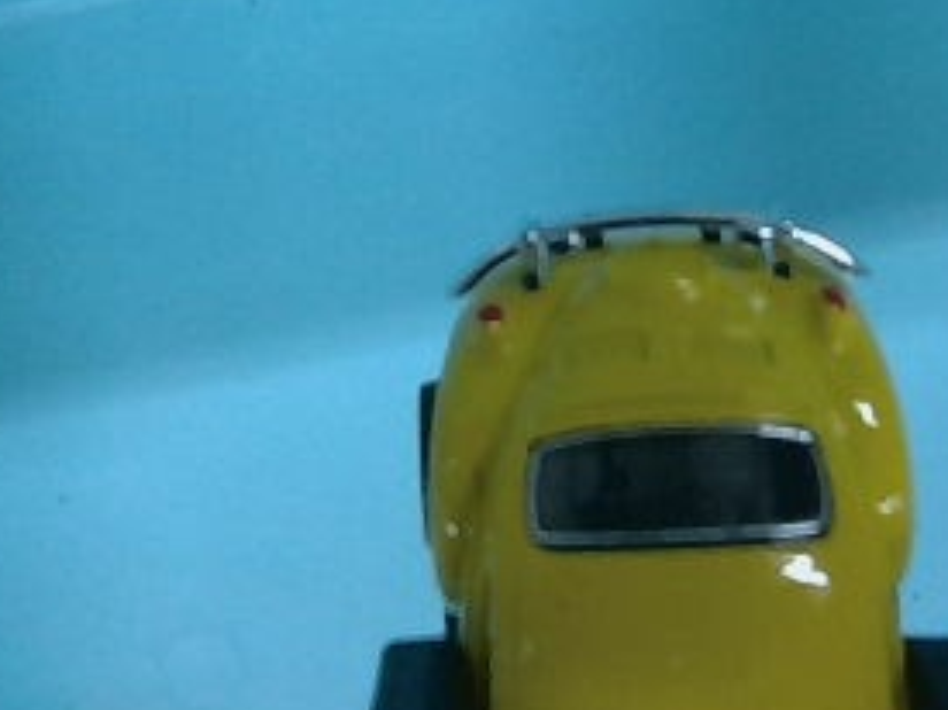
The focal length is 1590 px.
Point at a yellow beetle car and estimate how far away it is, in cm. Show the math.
Location: (667, 439)
Edge pixels: (446, 597), (894, 597)
Size in the image = 894 - 446 = 448 px
Actual size ≈ 4.2 cm
Distance from the camera = focal length * actual size / size in the image = 1590 * 4.2 / 448 = 14.9 cm
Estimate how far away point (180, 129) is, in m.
0.26
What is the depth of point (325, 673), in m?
0.26
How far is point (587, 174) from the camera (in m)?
0.26
